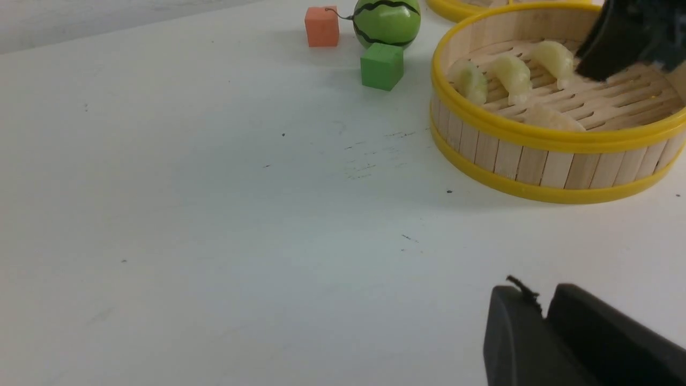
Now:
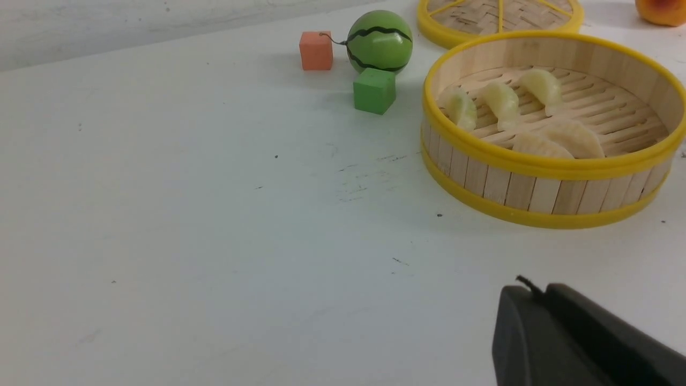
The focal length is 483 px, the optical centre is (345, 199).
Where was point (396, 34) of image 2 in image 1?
[404, 7]
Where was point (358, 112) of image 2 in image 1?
[365, 88]
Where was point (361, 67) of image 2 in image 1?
[368, 43]
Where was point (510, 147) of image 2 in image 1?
[521, 120]
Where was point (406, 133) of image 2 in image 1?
[414, 109]
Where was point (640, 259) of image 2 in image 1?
[654, 233]
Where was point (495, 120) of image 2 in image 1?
[506, 94]
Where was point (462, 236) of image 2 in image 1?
[472, 212]
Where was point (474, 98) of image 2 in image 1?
[484, 72]
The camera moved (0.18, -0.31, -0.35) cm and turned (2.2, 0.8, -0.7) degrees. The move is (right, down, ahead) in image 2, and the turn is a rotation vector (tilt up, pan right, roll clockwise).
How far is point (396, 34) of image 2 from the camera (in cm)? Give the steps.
Same point in image 1: (404, 7)
Lens distortion: small
Corrected for the turn = (404, 7) rotated by (-2.2, -0.8, 0.7) degrees = (399, 29)
Disparity in y = 29 - 34 = -5 px, too small to triangulate
Depth ~ 53.2 cm
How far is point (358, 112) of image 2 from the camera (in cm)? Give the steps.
Same point in image 1: (365, 88)
Lens distortion: small
Corrected for the turn = (365, 88) rotated by (-2.2, -0.8, 0.7) degrees = (359, 108)
Disparity in y = 108 - 112 = -4 px, too small to triangulate
Depth ~ 53.7 cm
